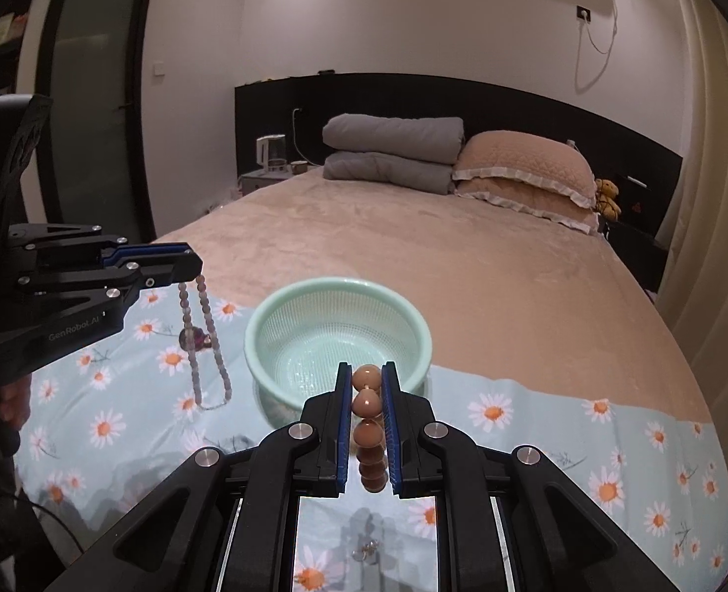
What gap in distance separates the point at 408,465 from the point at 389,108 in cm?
177.6

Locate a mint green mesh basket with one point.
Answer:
(262, 324)

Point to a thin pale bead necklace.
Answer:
[216,343]

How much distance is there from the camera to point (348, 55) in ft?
4.637

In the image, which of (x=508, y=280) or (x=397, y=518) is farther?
(x=508, y=280)

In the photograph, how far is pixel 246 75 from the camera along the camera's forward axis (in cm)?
167.6

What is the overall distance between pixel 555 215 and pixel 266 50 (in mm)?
2081

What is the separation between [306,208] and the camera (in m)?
0.938

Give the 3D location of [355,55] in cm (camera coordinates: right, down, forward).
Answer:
(-4.6, -143.2, 140.0)

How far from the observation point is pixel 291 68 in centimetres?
156.3

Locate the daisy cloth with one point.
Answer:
[584, 443]

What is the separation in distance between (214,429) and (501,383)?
1.172 ft

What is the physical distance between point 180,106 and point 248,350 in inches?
77.73

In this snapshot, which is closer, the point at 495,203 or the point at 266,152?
the point at 495,203

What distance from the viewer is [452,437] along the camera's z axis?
0.069 meters

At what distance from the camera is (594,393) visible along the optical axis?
0.341 m

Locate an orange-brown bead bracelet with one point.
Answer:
(368, 405)

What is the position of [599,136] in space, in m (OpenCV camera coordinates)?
(1.239, -0.837, 1.071)

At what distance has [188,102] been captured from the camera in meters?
1.443

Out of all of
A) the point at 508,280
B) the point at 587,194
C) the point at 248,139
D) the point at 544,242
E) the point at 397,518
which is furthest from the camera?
the point at 248,139

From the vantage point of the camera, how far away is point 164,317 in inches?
17.56
